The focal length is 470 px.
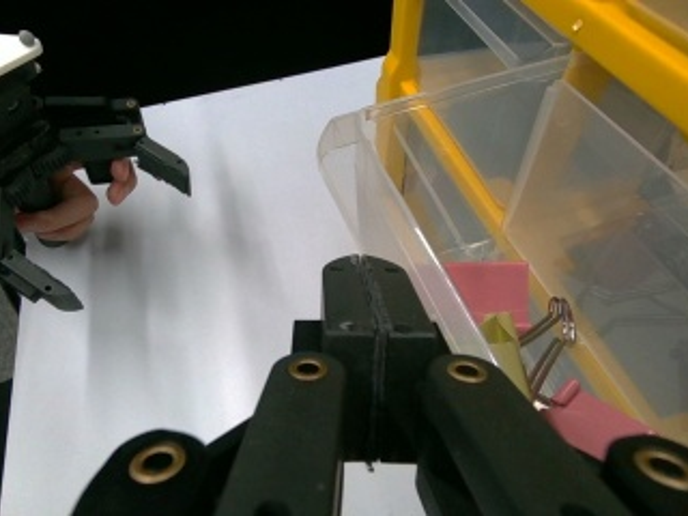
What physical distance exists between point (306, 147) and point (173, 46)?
1.021 ft

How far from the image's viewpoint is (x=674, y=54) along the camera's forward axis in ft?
0.392

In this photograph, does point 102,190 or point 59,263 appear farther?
point 102,190

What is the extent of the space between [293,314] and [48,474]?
0.175 m

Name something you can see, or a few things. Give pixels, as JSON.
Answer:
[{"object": "metal binder clip", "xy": [553, 321]}]

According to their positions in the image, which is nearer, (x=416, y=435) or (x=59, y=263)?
(x=416, y=435)

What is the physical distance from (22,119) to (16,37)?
0.046 meters

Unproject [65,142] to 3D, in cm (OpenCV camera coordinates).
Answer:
(-16.3, -6.7, 26.1)

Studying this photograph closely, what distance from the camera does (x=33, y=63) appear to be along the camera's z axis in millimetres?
239

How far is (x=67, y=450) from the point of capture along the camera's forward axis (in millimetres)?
269

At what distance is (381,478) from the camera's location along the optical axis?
0.853ft

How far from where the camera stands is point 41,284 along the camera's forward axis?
0.222 metres

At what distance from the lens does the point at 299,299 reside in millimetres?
332

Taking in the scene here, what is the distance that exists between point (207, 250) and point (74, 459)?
166mm

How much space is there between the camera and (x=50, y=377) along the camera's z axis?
0.297m

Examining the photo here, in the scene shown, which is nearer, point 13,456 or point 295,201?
point 13,456

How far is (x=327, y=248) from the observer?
359 mm

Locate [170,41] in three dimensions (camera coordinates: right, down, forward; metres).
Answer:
(-0.228, -0.284, 0.598)
